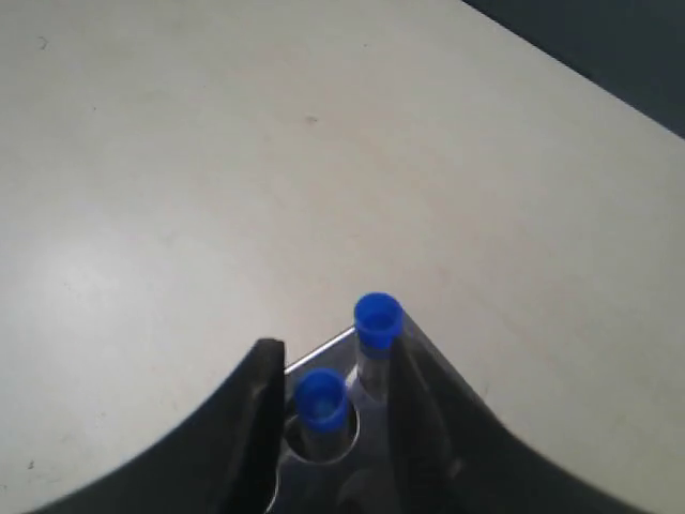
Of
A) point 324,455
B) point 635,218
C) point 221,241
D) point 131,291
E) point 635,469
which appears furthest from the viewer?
point 635,218

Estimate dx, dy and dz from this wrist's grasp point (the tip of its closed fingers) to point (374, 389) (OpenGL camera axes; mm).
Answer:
(10, -11, -28)

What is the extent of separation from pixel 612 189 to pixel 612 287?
0.075 m

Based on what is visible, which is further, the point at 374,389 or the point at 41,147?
the point at 41,147

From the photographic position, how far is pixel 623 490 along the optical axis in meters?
0.217

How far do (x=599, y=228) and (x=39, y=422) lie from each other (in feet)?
0.977

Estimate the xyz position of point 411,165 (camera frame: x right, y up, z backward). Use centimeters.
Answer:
(4.4, 4.3, -33.0)

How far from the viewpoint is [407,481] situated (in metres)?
0.098

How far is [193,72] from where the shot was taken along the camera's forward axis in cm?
37.9

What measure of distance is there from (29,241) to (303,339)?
0.156m

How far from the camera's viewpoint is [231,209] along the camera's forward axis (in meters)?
0.301

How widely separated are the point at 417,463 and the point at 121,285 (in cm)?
21.5

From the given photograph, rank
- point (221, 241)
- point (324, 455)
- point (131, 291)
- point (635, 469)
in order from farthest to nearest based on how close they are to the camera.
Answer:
point (221, 241)
point (131, 291)
point (635, 469)
point (324, 455)

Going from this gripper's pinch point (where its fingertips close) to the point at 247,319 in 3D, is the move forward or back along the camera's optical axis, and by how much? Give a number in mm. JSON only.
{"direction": "forward", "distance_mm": 137}

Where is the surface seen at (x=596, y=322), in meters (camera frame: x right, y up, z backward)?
(0.127, -0.044, -0.265)

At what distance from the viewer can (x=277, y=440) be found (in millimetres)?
109

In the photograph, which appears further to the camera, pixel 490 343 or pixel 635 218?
pixel 635 218

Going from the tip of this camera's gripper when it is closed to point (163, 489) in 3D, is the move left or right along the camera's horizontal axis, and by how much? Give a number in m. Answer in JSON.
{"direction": "left", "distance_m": 0.020}

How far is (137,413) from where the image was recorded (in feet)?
0.744

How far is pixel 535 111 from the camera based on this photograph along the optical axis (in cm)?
36.8

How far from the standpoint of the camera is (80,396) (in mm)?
231

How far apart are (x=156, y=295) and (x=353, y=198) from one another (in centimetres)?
12.1

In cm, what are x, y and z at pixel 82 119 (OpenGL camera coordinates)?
(-16.6, 7.4, -34.2)

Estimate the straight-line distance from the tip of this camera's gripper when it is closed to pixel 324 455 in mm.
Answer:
31

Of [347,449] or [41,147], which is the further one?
[41,147]

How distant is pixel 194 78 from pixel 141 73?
0.123ft

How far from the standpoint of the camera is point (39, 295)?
26.1 centimetres
